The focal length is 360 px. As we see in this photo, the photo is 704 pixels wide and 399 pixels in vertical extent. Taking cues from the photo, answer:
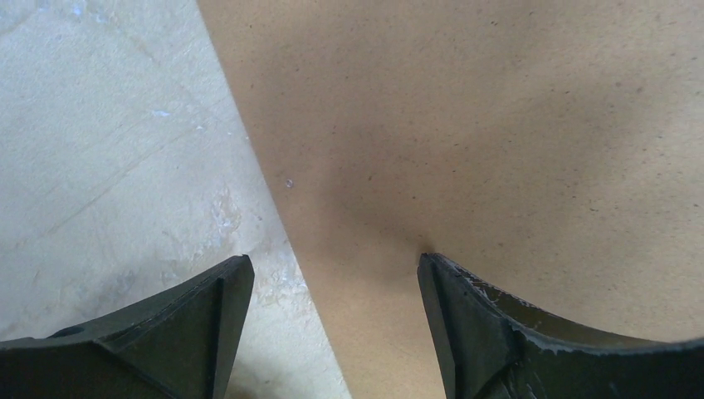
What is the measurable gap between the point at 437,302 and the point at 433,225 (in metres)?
0.05

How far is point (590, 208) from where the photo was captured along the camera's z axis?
0.548 ft

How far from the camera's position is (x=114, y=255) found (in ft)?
0.65

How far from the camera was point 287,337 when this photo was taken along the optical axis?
21.1cm

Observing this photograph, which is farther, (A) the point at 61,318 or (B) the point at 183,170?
(A) the point at 61,318

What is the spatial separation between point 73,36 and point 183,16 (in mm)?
53

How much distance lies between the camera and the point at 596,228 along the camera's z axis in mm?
170

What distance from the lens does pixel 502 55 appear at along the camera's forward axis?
14.6cm

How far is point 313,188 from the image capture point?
0.17 meters

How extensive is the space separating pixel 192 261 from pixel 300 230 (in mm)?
65

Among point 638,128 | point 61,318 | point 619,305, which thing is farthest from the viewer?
point 61,318

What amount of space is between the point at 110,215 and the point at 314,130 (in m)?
0.12

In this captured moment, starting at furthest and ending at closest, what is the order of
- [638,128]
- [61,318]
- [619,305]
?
[61,318], [619,305], [638,128]

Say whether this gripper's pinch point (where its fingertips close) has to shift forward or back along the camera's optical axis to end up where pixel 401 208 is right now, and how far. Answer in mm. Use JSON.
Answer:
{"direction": "forward", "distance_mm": 26}

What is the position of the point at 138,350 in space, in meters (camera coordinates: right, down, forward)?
(-0.044, 0.030, 0.071)

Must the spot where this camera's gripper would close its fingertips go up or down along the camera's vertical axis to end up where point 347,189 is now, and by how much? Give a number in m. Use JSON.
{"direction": "up", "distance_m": 0.031}

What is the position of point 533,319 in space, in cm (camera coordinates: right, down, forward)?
(4.0, 2.6, 8.1)

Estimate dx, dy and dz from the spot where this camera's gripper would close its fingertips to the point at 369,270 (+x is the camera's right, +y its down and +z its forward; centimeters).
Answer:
(1.4, 1.1, 4.1)

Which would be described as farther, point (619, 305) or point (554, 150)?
point (619, 305)

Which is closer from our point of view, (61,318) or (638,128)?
(638,128)

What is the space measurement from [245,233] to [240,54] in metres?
0.09

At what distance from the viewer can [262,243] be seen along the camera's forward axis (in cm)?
18.8

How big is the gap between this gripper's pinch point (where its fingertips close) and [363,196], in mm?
39

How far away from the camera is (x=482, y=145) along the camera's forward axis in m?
0.16

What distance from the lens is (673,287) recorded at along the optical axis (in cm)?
17.9

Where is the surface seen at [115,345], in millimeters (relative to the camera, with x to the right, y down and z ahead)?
(-45, 26, 65)

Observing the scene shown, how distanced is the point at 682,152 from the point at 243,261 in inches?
7.57
